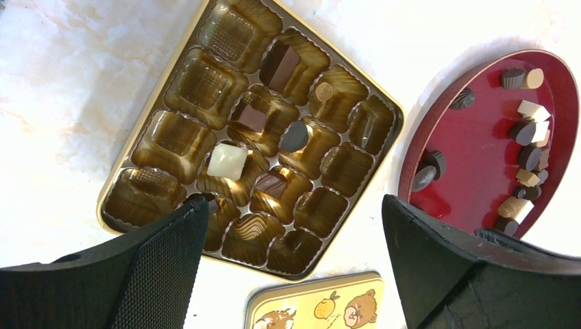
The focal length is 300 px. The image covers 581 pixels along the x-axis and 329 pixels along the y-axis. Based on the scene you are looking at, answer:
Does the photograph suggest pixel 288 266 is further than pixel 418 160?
No

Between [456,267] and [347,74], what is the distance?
17.3 centimetres

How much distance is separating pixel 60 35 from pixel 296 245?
23.9 cm

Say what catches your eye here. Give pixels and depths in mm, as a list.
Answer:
- gold compartment tray [185,82]: 220 mm

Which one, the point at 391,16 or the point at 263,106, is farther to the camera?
the point at 391,16

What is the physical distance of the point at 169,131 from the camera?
0.23m

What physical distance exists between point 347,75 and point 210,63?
0.10 meters

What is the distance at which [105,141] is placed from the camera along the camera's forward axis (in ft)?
0.73

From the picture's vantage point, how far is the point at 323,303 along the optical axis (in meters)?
0.35

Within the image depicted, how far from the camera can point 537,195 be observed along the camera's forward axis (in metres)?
0.44

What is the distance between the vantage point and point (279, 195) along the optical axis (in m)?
0.26

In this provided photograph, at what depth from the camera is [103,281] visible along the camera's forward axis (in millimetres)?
67

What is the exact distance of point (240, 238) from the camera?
250 mm

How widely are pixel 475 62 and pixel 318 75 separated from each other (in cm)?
22.9

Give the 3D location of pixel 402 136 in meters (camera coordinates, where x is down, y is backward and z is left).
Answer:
(-0.031, -0.332, -0.120)

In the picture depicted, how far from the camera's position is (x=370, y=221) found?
0.36 m

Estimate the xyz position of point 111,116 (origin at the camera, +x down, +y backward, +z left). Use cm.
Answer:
(-3.5, -21.8, 13.7)

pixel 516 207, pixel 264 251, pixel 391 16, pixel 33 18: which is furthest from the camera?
pixel 516 207
